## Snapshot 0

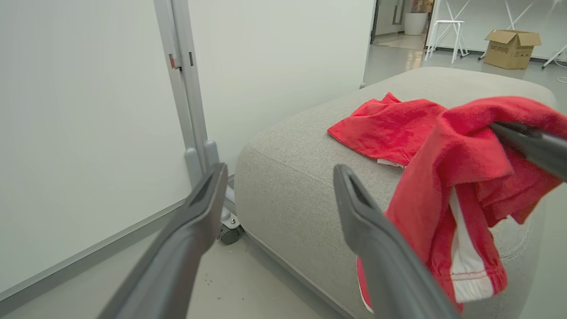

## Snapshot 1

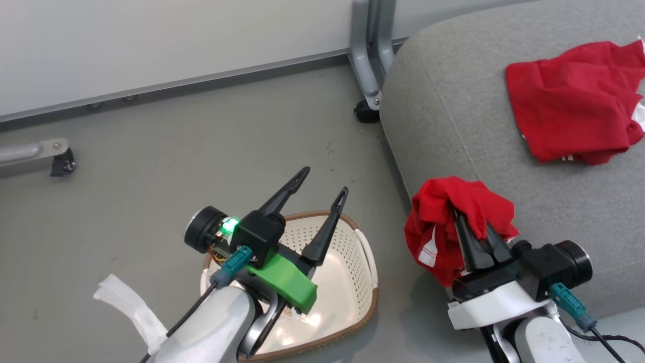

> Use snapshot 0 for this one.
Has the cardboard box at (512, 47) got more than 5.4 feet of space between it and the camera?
yes
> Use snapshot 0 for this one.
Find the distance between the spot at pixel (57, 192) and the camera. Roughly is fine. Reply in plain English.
The distance from the camera to the spot at pixel (57, 192) comes out to 2 feet.
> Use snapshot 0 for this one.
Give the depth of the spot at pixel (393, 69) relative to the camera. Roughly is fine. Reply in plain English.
The estimated depth of the spot at pixel (393, 69) from the camera is 9 feet.
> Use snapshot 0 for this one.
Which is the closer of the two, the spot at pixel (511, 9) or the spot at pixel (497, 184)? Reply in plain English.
For the spot at pixel (511, 9) versus the spot at pixel (497, 184), closer to the camera is the spot at pixel (497, 184).
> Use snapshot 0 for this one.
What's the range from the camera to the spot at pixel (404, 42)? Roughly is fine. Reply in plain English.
The spot at pixel (404, 42) has a depth from the camera of 14 feet.
